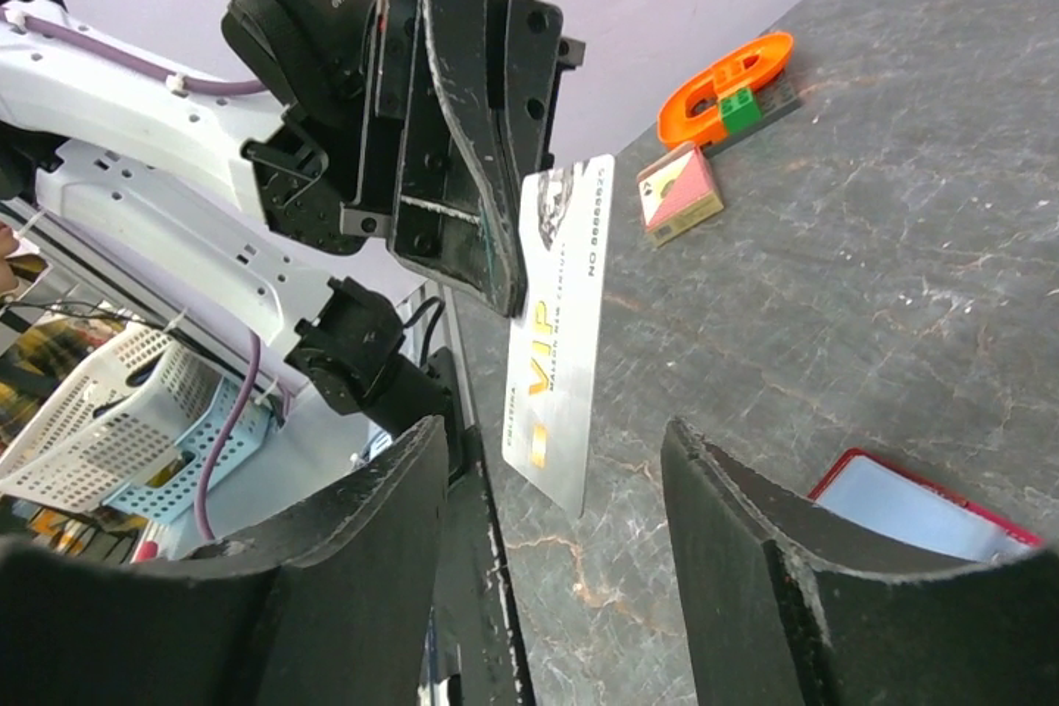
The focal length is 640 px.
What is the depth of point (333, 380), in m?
0.495
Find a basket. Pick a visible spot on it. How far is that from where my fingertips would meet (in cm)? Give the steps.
Where the fingertips would meet: at (554, 426), depth ≈ 15.0 cm
Basket: at (94, 444), depth ≈ 74.8 cm
Ahead = object depth - fingertip depth = 74.8 - 15.0 = 59.8 cm
Right of the fingertips ≈ -55.3 cm
Down from the fingertips ≈ 9.0 cm
Total distance = √(ahead² + right² + down²) = √(59.8² + (-55.3)² + 9.0²) = 81.9 cm
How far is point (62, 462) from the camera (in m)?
0.755
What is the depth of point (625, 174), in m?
0.684
